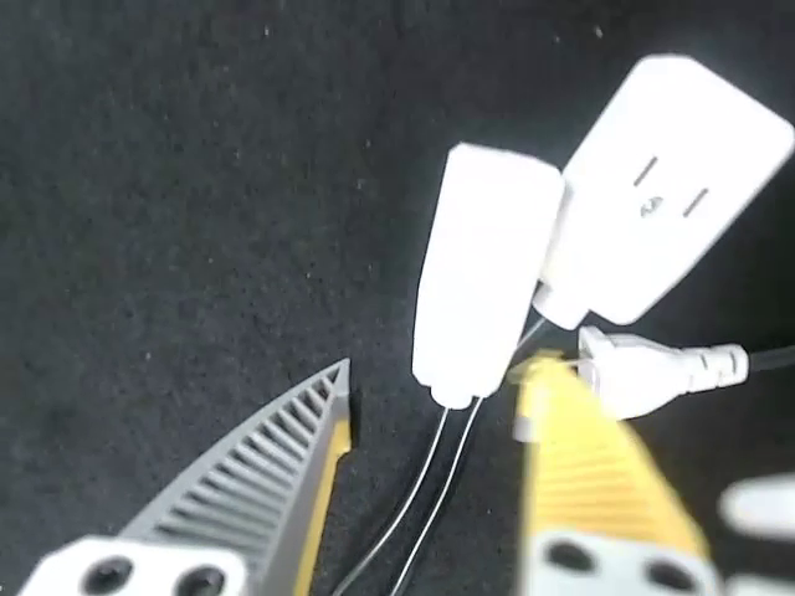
<question>If the left and right halves of the photo were swapped, would the outlet block at (658, 188) end up in the right half?
A. yes B. no</question>
<answer>B.</answer>
<question>Trading the positions of the outlet block at (658, 188) and the narrow white block at (485, 273), which of them, the narrow white block at (485, 273) or the outlet block at (658, 188), moves to the left?
A. the outlet block B. the narrow white block</question>
<answer>A.</answer>
